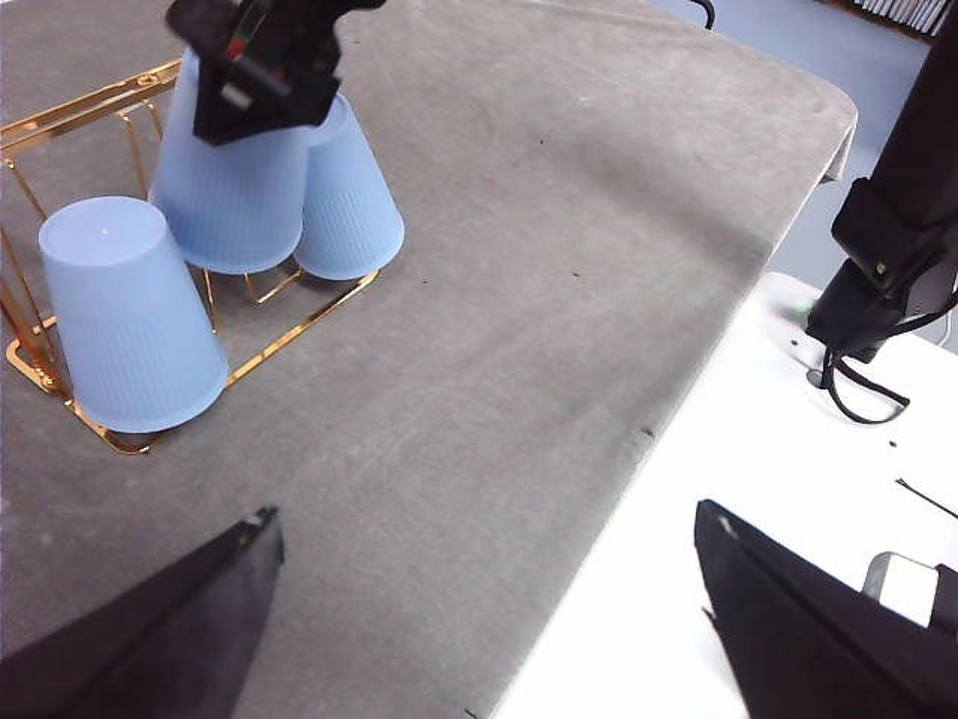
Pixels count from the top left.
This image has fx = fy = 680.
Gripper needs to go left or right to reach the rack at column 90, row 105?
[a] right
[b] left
b
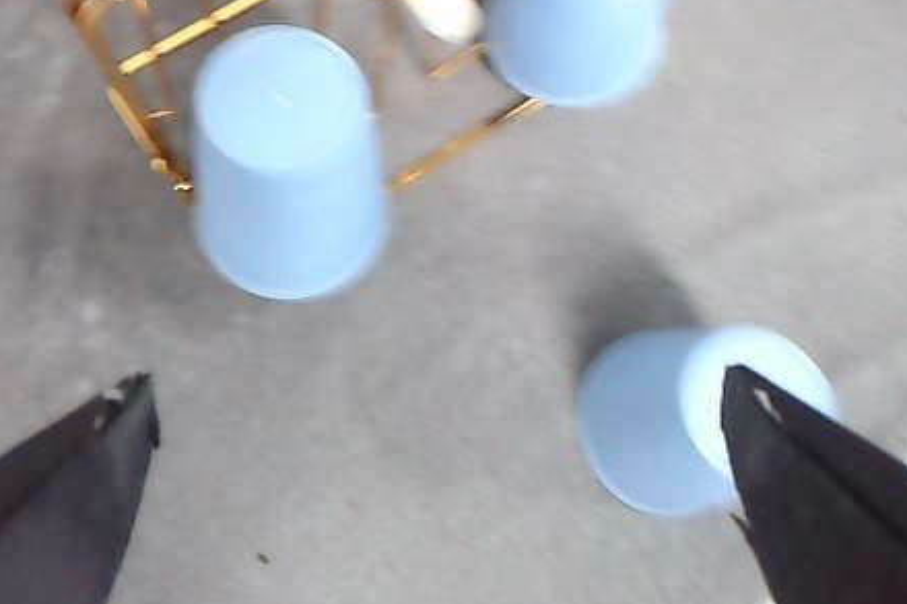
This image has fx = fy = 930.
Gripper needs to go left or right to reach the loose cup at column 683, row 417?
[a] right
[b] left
a
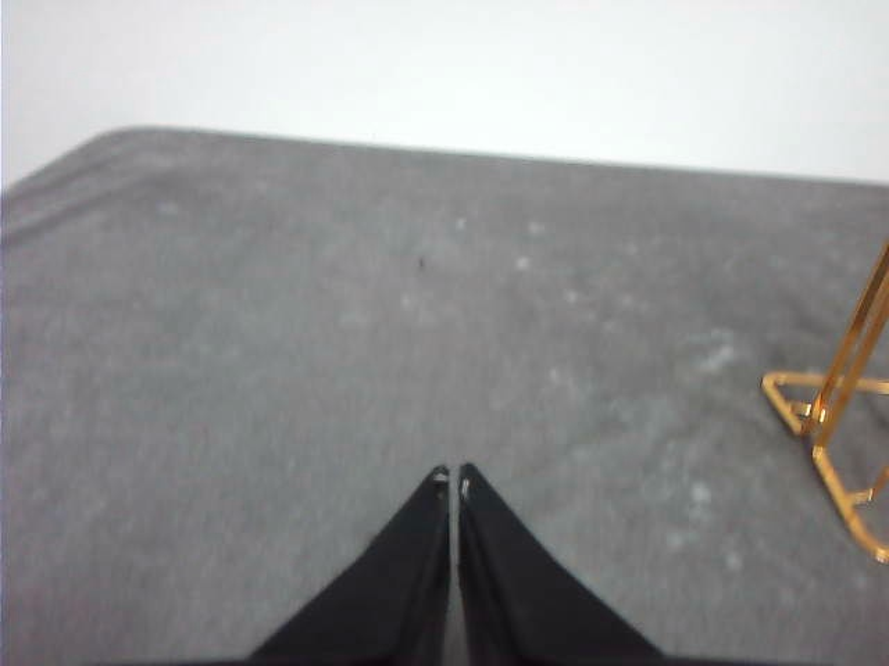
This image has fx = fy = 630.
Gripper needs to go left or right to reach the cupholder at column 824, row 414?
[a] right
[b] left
a
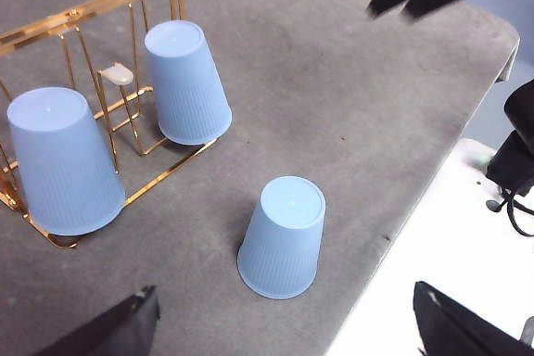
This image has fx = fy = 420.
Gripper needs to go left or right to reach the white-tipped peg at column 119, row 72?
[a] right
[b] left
b
